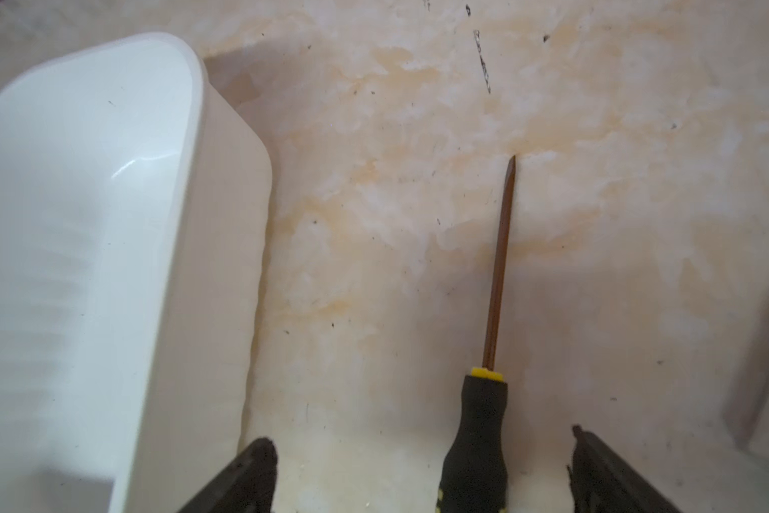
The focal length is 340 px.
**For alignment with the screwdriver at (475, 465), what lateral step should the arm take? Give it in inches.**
right: 0.8 inches

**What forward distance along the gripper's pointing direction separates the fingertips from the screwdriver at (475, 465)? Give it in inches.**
0.8 inches

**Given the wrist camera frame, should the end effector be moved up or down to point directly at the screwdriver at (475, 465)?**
down

